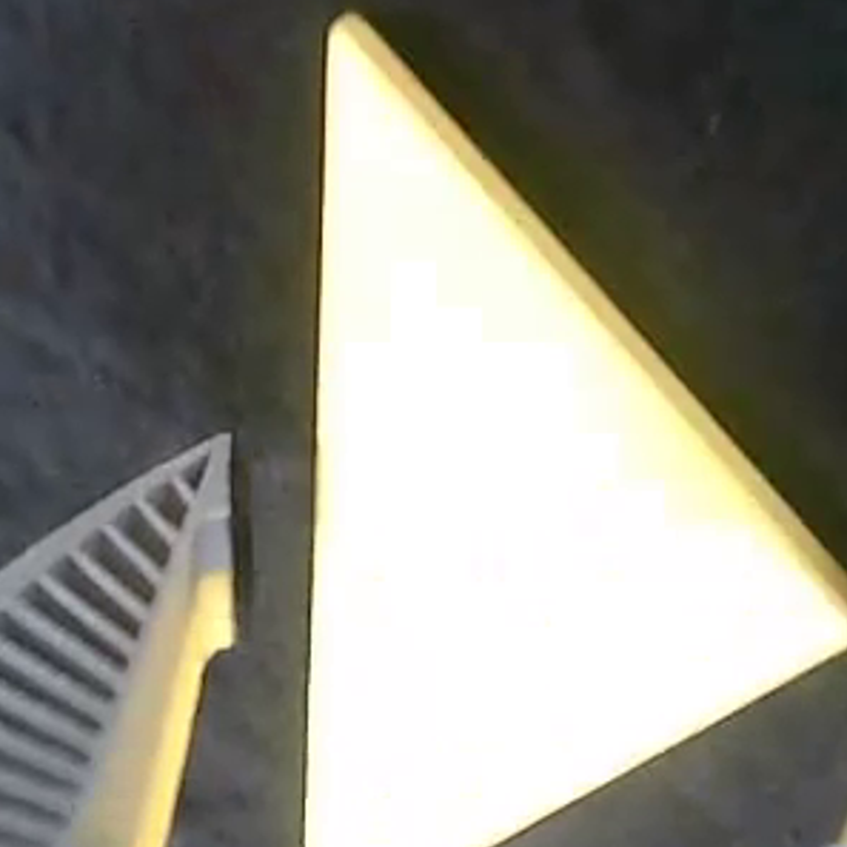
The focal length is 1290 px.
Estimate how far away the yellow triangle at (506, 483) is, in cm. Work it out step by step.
Actual size ~ 3.9 cm
Edges: (316, 478), (775, 491)
Apparent size = sqrt((775 - 316)**2 + (491 - 478)**2) = 459 px
Distance from the camera = focal length * actual size / apparent size = 1290 * 3.9 / 459 = 11.0 cm
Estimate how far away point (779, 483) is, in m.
0.112
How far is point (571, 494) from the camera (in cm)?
11.2
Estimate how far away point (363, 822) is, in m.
0.129
